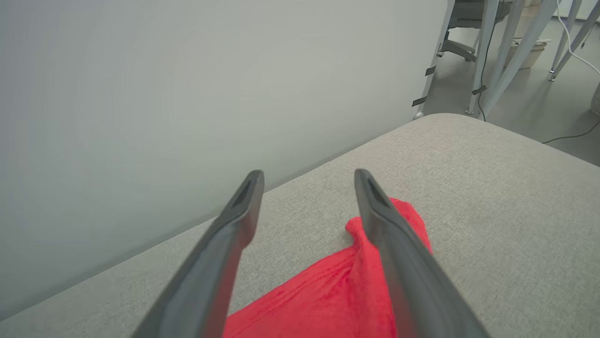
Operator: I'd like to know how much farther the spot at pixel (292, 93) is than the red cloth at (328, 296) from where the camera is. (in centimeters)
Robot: Roughly 22.5 cm farther from the camera.
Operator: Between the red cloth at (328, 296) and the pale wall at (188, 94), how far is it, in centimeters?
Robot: Best guess: 29.8 cm.
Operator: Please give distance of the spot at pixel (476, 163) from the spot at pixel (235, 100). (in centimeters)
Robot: Estimated: 37.7 cm.
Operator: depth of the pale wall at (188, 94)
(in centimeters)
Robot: About 31.3 cm.
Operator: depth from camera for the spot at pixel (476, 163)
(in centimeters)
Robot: 33.4 cm.
